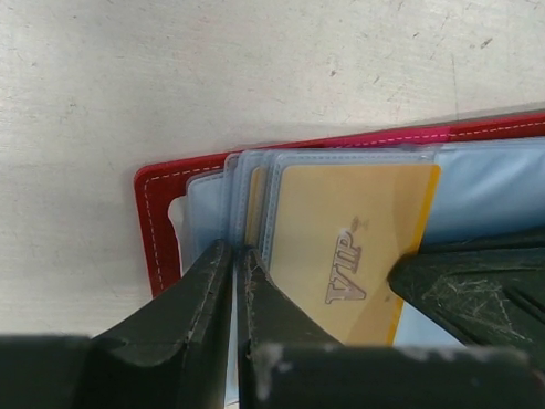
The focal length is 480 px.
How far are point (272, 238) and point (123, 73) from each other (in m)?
0.065

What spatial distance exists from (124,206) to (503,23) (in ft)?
0.425

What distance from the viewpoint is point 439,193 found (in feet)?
0.542

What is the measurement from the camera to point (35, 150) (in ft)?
0.403

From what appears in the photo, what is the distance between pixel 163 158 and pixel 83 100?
0.027 m

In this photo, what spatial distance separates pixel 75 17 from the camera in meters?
0.111

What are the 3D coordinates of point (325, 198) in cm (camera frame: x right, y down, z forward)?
(1.6, -0.2, 14.9)

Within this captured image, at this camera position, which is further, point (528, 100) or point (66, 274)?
point (528, 100)

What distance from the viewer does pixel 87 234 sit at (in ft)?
0.459

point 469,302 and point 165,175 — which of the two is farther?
point 469,302

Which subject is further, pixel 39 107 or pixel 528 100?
pixel 528 100

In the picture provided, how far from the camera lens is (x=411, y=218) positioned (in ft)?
0.533

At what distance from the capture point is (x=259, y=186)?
0.143 meters

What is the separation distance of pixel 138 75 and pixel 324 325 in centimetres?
10.5

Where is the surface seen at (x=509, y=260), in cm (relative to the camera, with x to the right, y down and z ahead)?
(7.6, 1.8, 15.7)

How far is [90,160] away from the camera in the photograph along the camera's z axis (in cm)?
12.9

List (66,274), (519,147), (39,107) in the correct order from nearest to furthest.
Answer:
1. (39,107)
2. (66,274)
3. (519,147)

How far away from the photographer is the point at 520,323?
156 millimetres

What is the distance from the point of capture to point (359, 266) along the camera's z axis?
16.5 cm

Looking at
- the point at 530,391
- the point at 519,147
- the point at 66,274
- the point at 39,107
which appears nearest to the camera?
the point at 530,391

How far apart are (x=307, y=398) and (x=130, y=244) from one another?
0.125 m

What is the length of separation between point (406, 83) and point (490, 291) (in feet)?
0.236

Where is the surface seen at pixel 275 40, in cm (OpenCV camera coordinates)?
(0.1, -4.5, 13.0)
